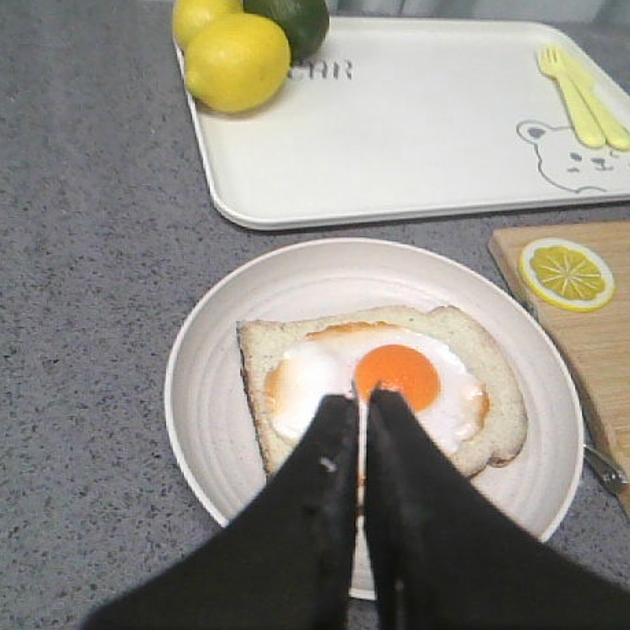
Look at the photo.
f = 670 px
Let me know the depth of the plate at (x=321, y=276).
A: 25.0 in
B: 15.2 in

B

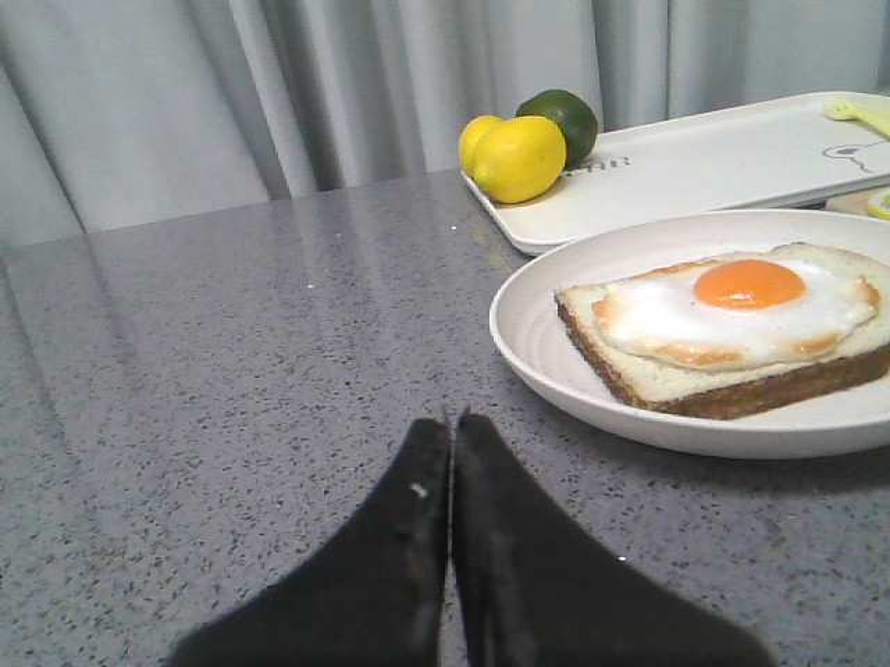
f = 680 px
Let me know the depth of the plate at (x=842, y=423).
A: 7.6 in
B: 50.2 in
C: 14.3 in
D: 26.8 in

A

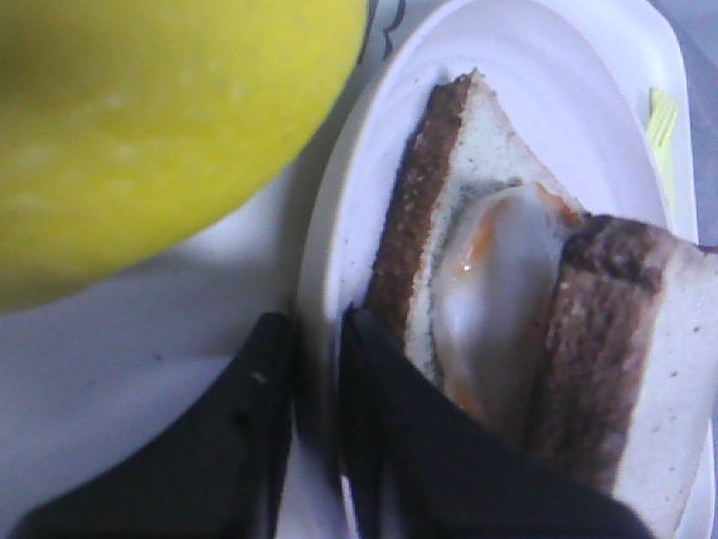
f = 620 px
Let me know the depth of the plate at (x=562, y=98).
A: 13.2 in
B: 5.7 in
C: 8.7 in
D: 3.8 in

C

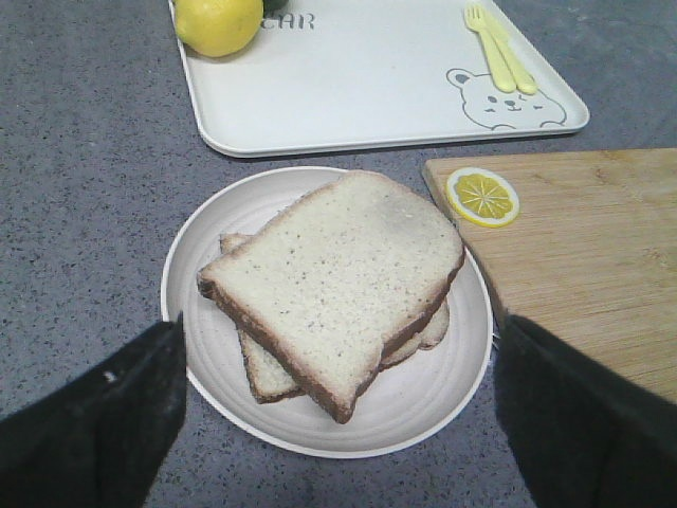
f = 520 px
Let me know the depth of the plate at (x=413, y=399).
A: 17.8 in
B: 11.9 in
C: 8.0 in
D: 26.7 in

B

